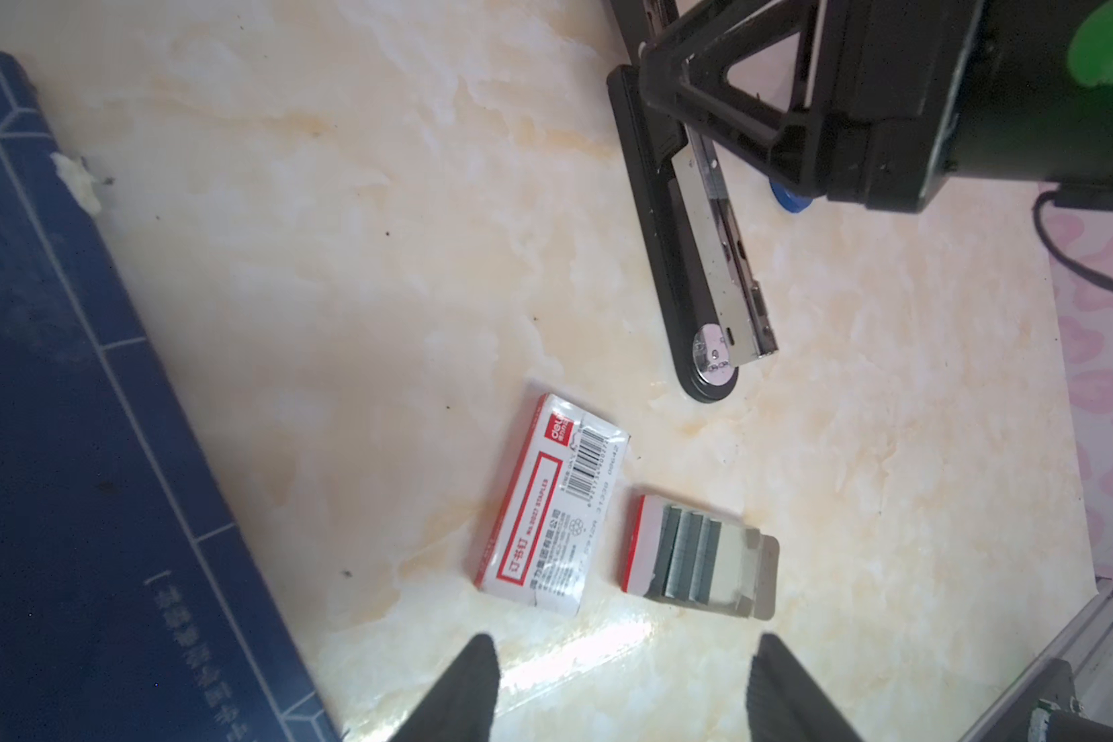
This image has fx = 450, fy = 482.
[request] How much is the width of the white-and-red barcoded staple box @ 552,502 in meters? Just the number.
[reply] 0.039
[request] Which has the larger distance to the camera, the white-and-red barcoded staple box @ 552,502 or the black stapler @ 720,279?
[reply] black stapler
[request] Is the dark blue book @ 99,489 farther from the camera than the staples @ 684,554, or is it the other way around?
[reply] staples
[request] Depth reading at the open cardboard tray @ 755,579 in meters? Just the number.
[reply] 0.221
